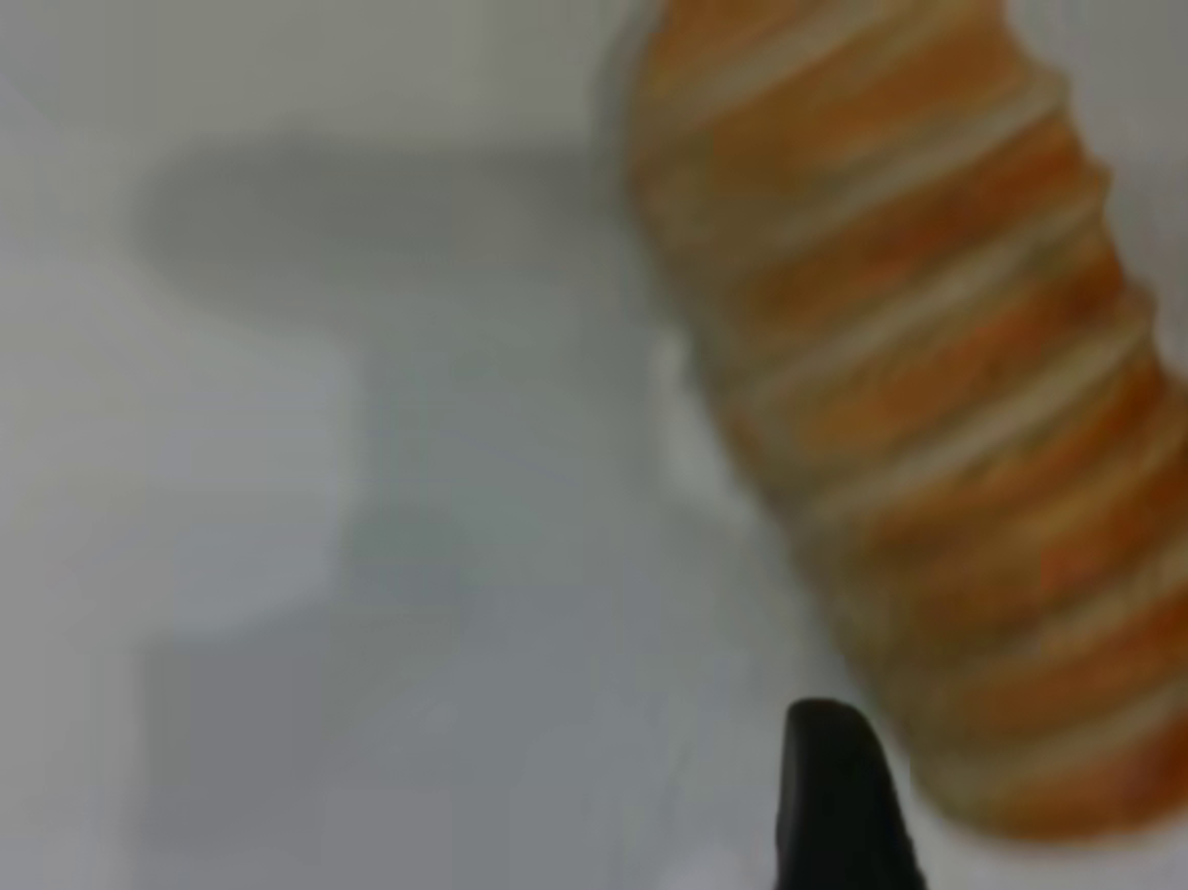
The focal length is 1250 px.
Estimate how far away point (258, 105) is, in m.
0.203
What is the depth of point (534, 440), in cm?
21.4
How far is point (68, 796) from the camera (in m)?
0.209
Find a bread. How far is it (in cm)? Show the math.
Location: (865, 185)
Endpoints: (745, 476), (1155, 316)
Size in pixels = √((1155 - 745)² + (476 - 316)²) = 440 px
Actual size ≈ 6.7 cm
Depth = focal length × actual size / size in pixels = 1250 × 6.7 / 440 = 19.0 cm
